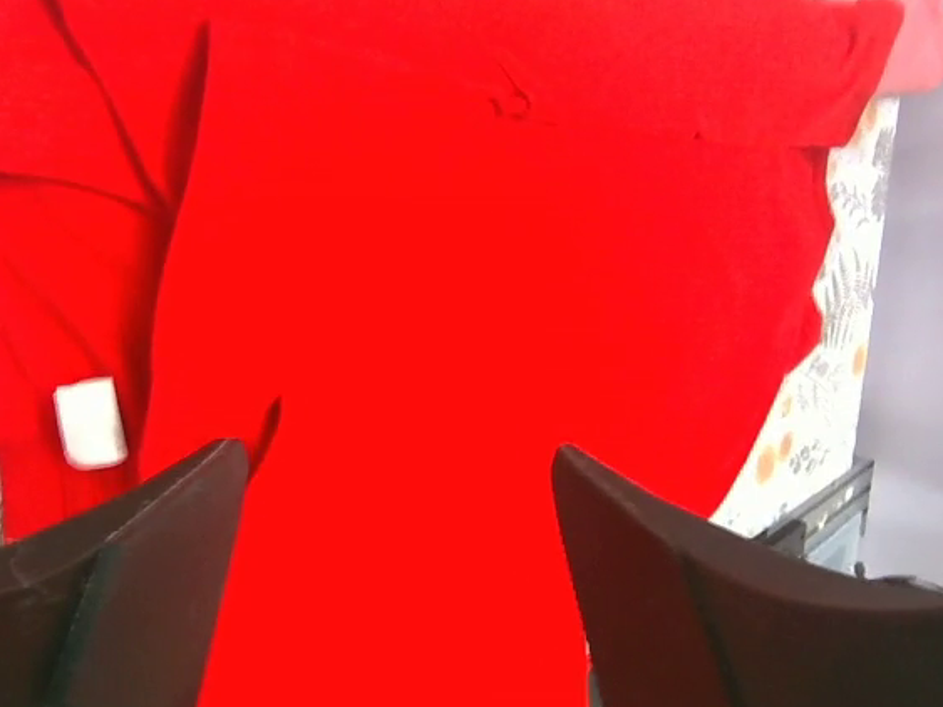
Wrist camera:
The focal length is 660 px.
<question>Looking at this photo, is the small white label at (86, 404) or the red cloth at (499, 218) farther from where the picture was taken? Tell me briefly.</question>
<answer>The red cloth is more distant.</answer>
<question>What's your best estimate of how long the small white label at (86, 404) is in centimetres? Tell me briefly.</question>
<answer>Best guess, 2.6 cm.</answer>
